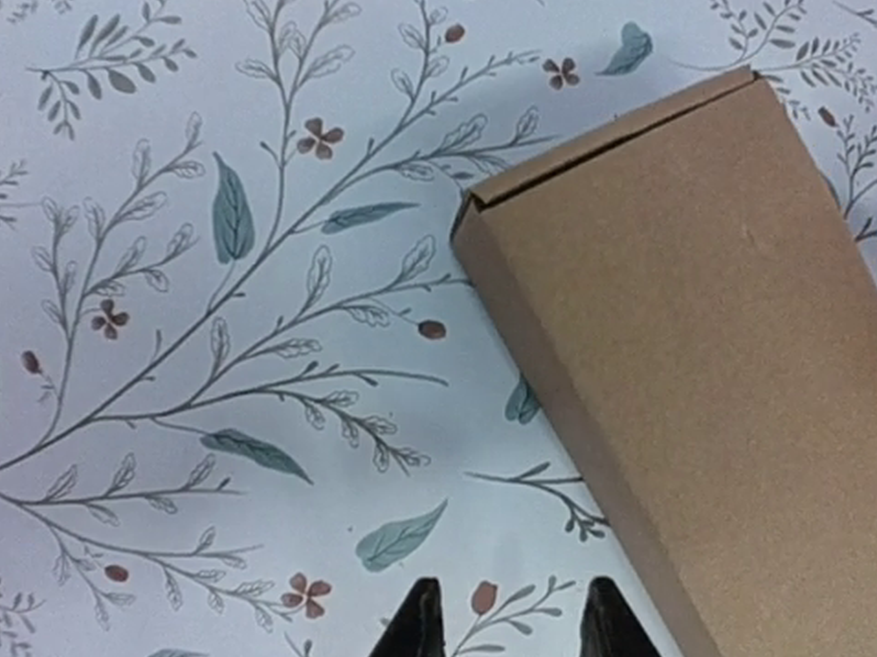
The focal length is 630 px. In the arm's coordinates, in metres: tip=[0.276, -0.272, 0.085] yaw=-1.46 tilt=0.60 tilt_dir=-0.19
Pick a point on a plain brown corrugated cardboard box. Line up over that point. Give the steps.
Plain brown corrugated cardboard box: pixel (668, 274)
Where the gripper would land: (456, 501)
Gap right in the picture ≈ 0.045 m
Gap up in the picture ≈ 0.061 m
Picture right, in the arm's axes = (cos(yaw), sin(yaw)) = (cos(-1.46), sin(-1.46)) = (0.111, -0.994)
Picture up, in the arm's axes = (-sin(yaw), cos(yaw)) = (0.994, 0.111)
Move = gap right · picture right + gap up · picture up = 0.045 · (0.111, -0.994) + 0.061 · (0.994, 0.111) = (0.066, -0.038) m
Goal = tip + move = (0.276, -0.272) + (0.066, -0.038) = (0.342, -0.310) m
Distance to move = √(0.066² + (-0.038)²) = 0.076 m
Lined up before moving (within 0.02 m)? 0.076 ≥ 0.02, so no
